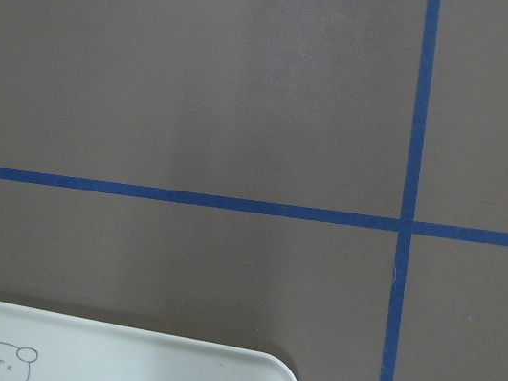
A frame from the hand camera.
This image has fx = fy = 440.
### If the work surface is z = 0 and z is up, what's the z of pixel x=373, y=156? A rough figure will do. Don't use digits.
zero millimetres

